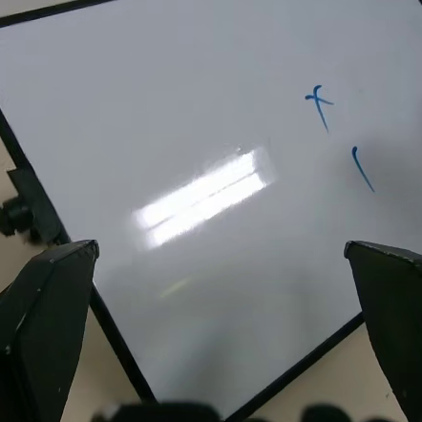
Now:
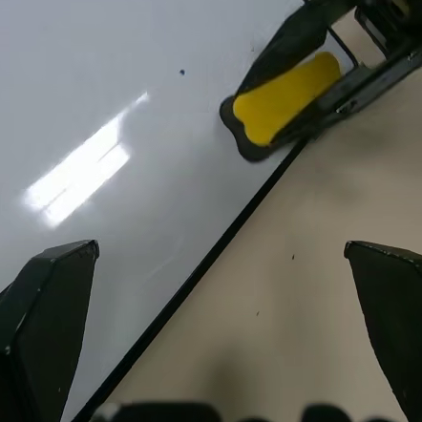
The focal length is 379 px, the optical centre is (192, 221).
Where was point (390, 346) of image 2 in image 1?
on the gripper
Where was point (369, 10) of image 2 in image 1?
out of view
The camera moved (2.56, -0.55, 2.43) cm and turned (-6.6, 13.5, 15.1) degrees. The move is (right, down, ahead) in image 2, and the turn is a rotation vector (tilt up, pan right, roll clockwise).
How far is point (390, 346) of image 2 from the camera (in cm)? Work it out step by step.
Same point in image 1: it moves with the camera, so can't triangulate
Depth ~ 8.2 cm
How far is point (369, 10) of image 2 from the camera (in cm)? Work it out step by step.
Same point in image 1: out of view, so can't triangulate
Depth ~ 17.6 cm
